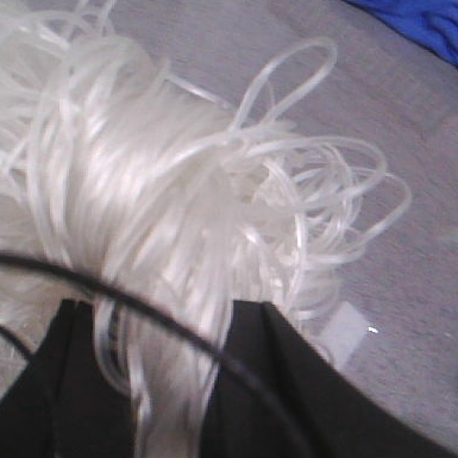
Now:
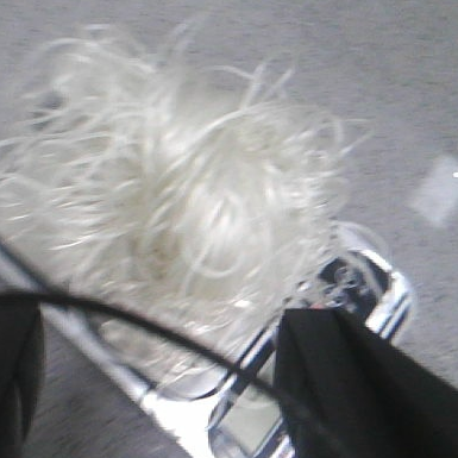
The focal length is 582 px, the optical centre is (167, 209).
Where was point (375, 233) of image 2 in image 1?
hidden
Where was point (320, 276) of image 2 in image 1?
hidden
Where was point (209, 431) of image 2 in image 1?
out of view
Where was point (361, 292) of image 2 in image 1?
hidden
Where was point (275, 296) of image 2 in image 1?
hidden
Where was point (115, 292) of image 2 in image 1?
hidden
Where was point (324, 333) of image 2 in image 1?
on the gripper
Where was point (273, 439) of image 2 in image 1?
out of view
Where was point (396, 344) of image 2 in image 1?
out of view
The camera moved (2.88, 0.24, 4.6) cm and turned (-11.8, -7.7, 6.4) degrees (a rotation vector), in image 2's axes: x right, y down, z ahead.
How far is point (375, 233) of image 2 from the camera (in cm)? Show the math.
In image 1: hidden, so can't triangulate
Depth ≈ 35.2 cm
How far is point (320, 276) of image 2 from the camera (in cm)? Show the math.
In image 1: hidden, so can't triangulate
Depth ≈ 30.6 cm
